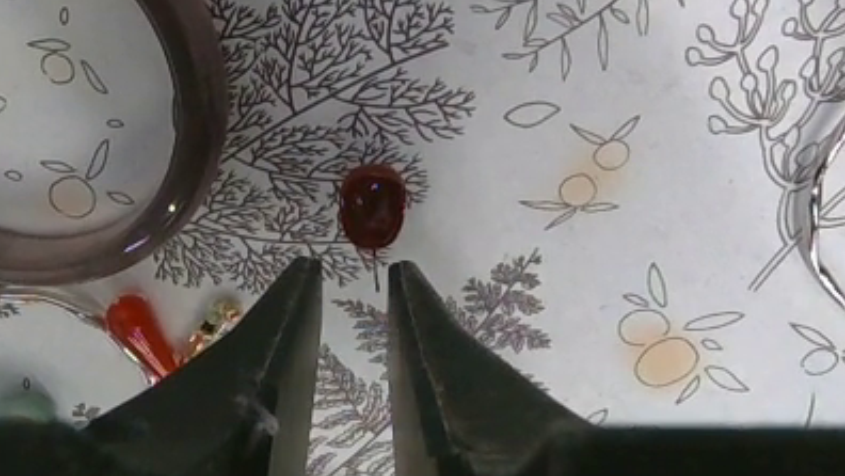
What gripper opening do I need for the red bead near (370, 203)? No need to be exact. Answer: 1 cm
